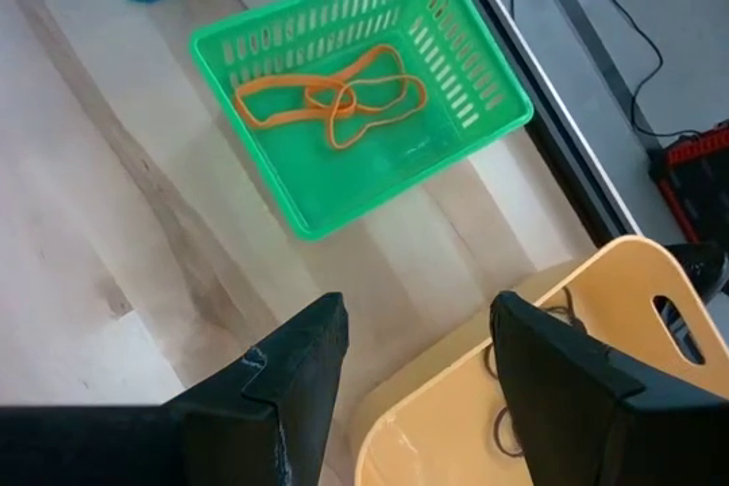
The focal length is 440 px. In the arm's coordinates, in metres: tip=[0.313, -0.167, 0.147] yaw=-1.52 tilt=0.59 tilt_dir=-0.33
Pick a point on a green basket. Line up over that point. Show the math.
Green basket: at (297, 35)
Spot straight below the gripper: (338, 317)
Offset right in the picture ~ -0.031 m
Offset up in the picture ~ 0.151 m
Picture right, in the arm's axes = (cos(yaw), sin(yaw)) = (cos(-1.52), sin(-1.52)) = (0.051, -0.999)
Picture up, in the arm's axes = (-sin(yaw), cos(yaw)) = (0.999, 0.051)
Move = offset right * picture right + offset up * picture up = -0.031 * (0.051, -0.999) + 0.151 * (0.999, 0.051) = (0.149, 0.039) m
Target = tip + move = (0.313, -0.167) + (0.149, 0.039) = (0.462, -0.128) m
Length of the move = sqrt(0.149**2 + 0.039**2) = 0.154 m
Lined up already (within 0.02 m)? 0.154 >= 0.02, so no
